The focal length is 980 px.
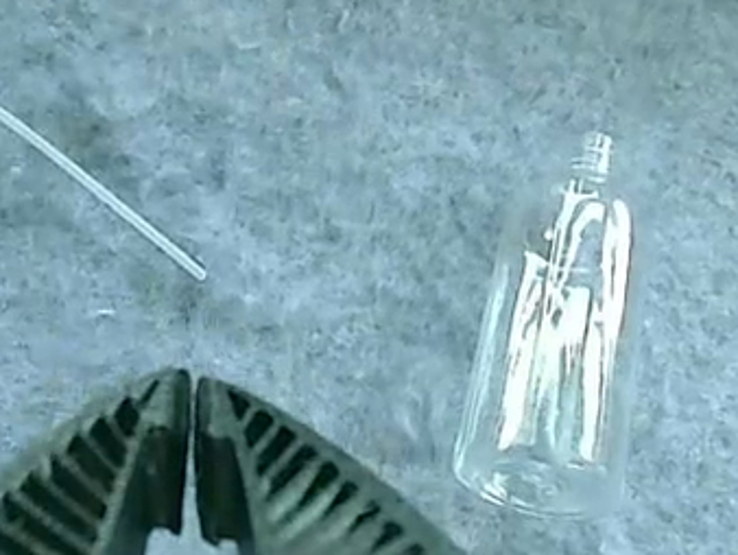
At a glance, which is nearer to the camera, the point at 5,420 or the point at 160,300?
the point at 5,420

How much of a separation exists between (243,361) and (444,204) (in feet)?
0.28

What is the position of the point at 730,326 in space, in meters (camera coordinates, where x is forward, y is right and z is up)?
(0.325, 0.112, -0.015)

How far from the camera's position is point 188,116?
0.29 meters

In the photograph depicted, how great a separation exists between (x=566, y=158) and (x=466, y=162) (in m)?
0.04

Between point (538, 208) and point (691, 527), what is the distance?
0.10 metres

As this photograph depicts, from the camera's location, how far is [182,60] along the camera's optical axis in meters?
0.29

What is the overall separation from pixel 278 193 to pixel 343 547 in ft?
0.64

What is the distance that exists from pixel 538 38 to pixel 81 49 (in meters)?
0.16

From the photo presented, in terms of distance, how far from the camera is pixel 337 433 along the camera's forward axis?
0.866ft

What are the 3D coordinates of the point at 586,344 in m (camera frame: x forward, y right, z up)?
(0.303, 0.064, -0.019)

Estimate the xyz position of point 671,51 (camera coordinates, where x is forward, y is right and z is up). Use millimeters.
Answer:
(367, 109, 82)

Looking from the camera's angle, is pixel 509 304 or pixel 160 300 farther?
pixel 509 304

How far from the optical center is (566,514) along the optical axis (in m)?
0.28

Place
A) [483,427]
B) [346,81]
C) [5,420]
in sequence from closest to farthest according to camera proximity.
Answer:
[5,420] < [483,427] < [346,81]

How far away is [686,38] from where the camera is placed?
0.37m

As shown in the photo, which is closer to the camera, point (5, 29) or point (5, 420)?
point (5, 420)

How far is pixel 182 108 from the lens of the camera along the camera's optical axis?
287 mm

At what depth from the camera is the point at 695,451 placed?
0.30m

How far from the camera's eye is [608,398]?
0.976ft

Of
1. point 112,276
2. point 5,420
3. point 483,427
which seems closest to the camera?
point 5,420

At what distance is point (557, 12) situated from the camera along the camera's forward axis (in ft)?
1.17

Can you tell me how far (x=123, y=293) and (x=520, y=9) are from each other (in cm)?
18.0
